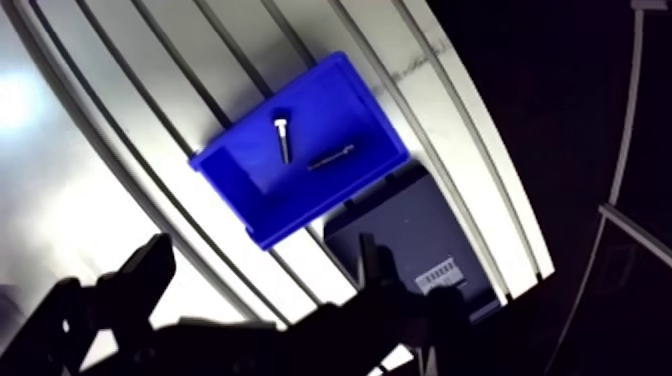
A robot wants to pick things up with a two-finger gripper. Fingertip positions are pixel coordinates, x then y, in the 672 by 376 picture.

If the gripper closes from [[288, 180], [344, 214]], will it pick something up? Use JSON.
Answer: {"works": true}

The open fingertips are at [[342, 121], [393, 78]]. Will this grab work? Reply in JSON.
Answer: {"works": true}

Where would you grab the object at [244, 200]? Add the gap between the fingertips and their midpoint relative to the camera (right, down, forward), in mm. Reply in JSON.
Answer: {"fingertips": [[248, 89], [275, 124]], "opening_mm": 38, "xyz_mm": [-58, -76, 308]}

